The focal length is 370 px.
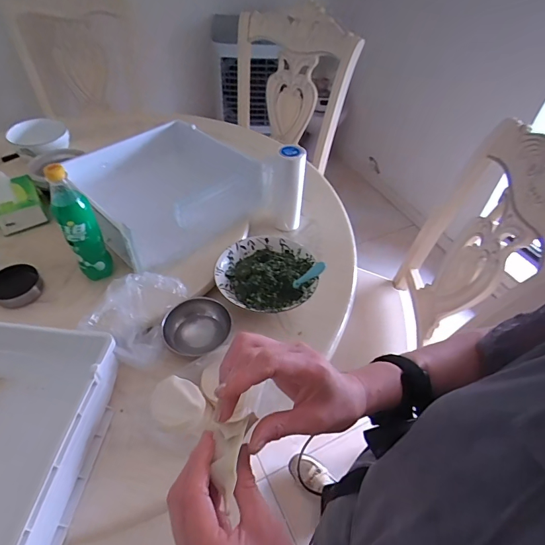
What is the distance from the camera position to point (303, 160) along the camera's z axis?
77.8 cm

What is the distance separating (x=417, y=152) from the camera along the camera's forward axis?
1639 mm

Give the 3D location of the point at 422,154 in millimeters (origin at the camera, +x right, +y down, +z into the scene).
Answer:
(659, -519, 1649)

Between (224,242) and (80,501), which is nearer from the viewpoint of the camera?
(80,501)

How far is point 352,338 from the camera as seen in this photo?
104.3cm

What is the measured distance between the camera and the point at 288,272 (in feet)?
2.44

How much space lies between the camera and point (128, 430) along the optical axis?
1.905ft

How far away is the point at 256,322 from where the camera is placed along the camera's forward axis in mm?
726

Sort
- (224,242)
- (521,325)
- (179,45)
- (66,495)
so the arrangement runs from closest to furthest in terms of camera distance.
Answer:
(521,325), (66,495), (224,242), (179,45)

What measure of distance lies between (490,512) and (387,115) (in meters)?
1.46

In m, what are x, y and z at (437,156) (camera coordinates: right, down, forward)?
(0.730, -0.514, 1.659)

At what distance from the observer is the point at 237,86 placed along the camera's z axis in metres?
1.52

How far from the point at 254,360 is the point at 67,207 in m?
0.51

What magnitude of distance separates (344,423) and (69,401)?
52.9 centimetres

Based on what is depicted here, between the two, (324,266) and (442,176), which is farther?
(442,176)

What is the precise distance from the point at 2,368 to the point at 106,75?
1340 mm

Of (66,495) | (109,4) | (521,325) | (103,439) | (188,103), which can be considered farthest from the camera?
(188,103)

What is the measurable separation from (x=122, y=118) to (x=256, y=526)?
1.31 metres

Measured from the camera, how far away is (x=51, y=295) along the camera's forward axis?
0.72 m

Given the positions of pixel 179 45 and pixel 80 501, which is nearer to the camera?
pixel 80 501

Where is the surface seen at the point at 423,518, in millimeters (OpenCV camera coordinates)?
(102, 165, 252)

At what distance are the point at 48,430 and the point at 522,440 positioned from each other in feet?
2.20

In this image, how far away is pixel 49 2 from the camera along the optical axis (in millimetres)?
1257
